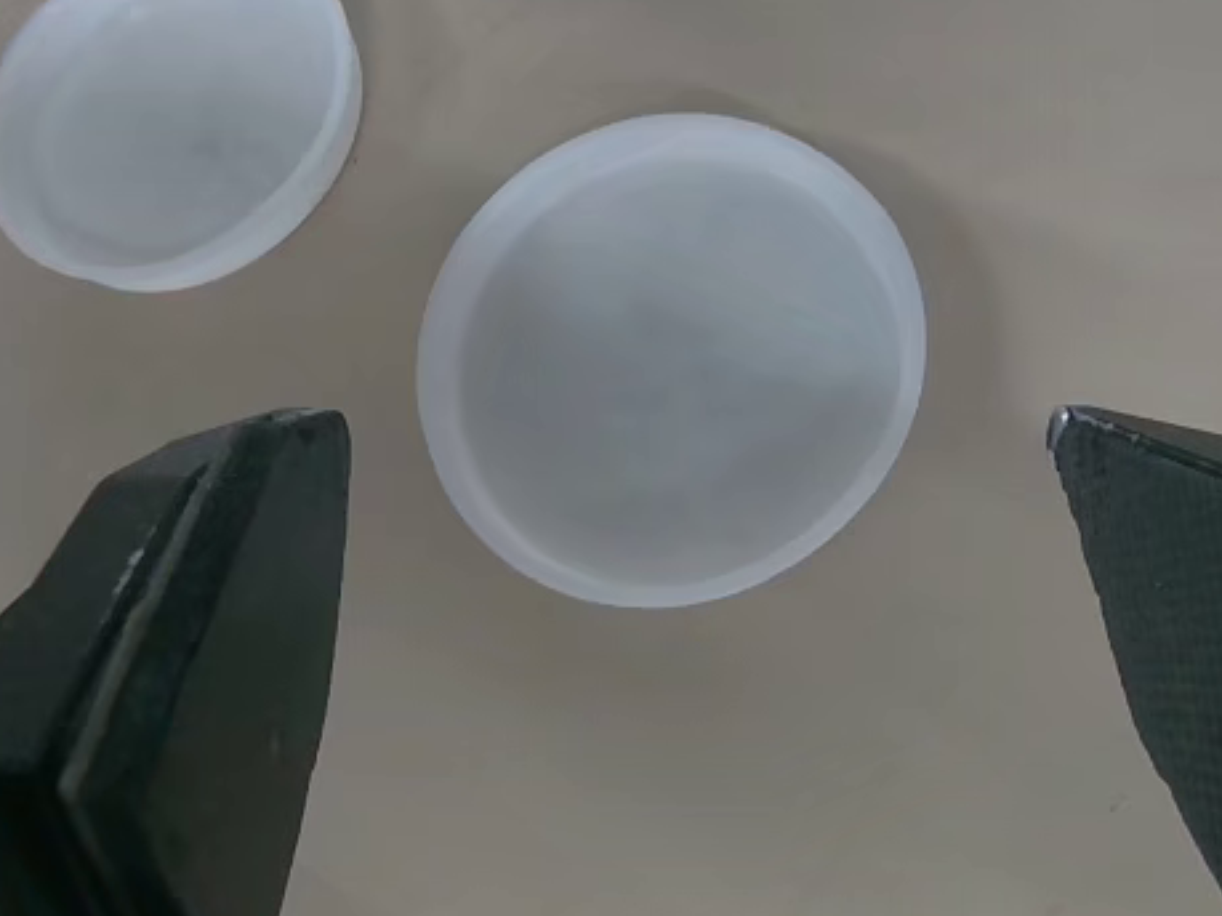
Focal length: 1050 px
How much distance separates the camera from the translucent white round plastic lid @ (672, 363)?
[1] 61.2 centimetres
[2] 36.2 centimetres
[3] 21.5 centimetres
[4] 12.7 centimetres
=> [4] 12.7 centimetres
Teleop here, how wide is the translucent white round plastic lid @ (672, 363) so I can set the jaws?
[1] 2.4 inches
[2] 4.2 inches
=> [1] 2.4 inches
